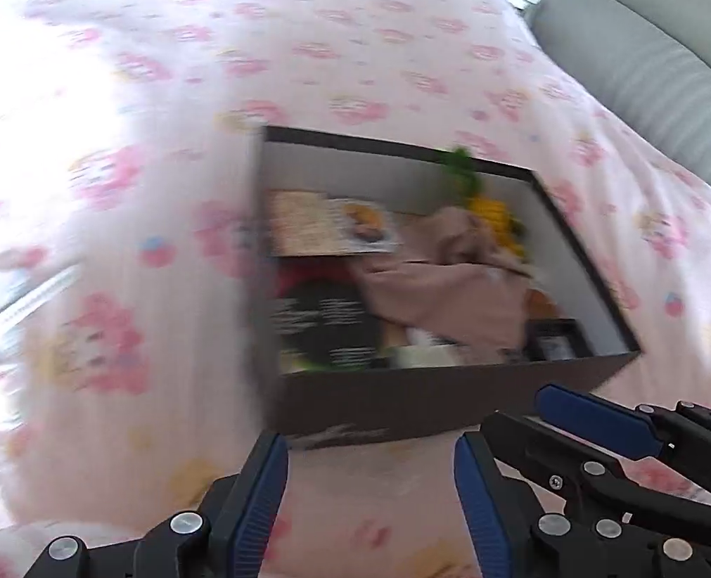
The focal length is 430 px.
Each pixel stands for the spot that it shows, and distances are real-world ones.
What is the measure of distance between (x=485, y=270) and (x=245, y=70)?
467mm

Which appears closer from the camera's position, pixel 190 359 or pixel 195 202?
pixel 190 359

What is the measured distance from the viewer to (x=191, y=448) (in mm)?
264

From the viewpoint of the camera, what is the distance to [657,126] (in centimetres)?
77.5

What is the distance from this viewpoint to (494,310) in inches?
13.77

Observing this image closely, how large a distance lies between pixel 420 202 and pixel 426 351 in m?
0.184

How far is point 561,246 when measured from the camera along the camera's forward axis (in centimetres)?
39.6

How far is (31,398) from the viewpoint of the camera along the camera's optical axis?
9.43 inches

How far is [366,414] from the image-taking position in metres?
0.258

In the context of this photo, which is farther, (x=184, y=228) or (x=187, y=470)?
(x=184, y=228)

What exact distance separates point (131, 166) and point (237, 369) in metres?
0.253

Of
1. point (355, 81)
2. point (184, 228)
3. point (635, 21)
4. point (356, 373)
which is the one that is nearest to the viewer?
point (356, 373)

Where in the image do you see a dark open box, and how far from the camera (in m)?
(442,411), 0.282 m

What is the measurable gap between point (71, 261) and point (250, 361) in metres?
0.184

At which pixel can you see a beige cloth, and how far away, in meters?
[442, 295], 0.335 meters

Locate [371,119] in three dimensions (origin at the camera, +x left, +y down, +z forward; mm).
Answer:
(-21, -240, 576)

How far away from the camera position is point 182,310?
0.319m

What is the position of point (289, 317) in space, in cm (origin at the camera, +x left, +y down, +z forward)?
(4.6, 2.0, 29.9)

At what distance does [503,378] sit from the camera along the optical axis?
258 millimetres
